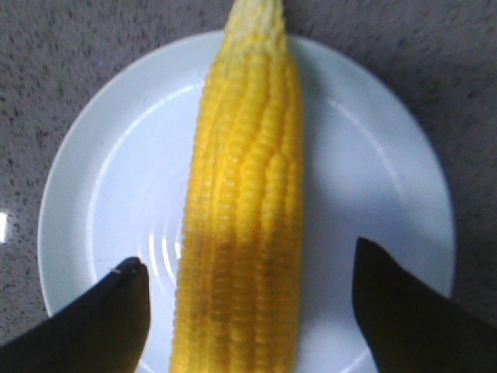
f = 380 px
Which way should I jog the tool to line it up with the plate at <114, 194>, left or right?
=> left
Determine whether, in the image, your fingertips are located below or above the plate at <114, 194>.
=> Below.
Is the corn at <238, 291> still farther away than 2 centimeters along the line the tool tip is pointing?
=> Nope.
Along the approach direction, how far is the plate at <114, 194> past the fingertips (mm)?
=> 78
